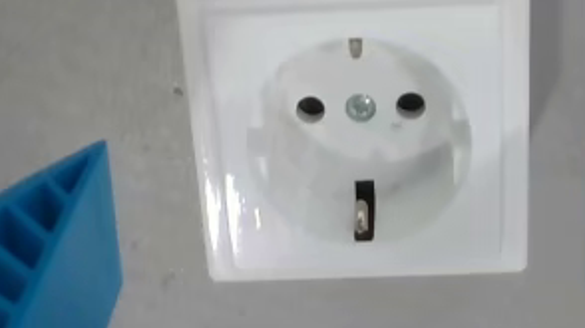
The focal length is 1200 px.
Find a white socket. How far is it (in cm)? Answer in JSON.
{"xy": [357, 32], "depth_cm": 20.4}
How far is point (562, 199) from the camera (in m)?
0.273
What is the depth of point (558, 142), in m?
0.267
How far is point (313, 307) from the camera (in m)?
0.288
